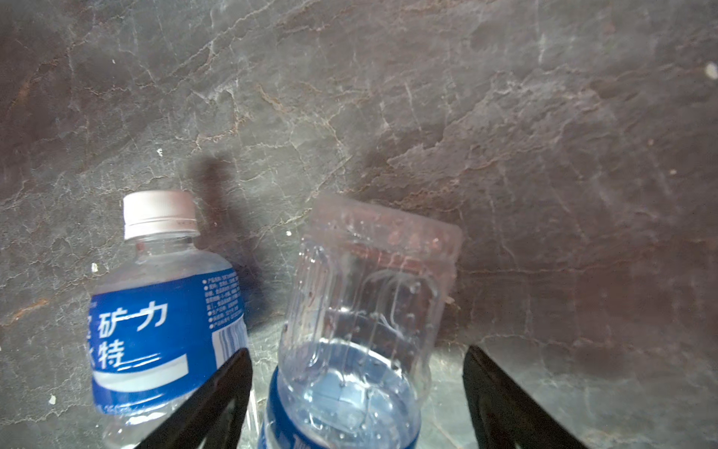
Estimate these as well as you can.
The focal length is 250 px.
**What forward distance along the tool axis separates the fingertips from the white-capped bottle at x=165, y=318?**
0.6 inches

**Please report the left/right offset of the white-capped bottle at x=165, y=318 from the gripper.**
left: 3.1 inches

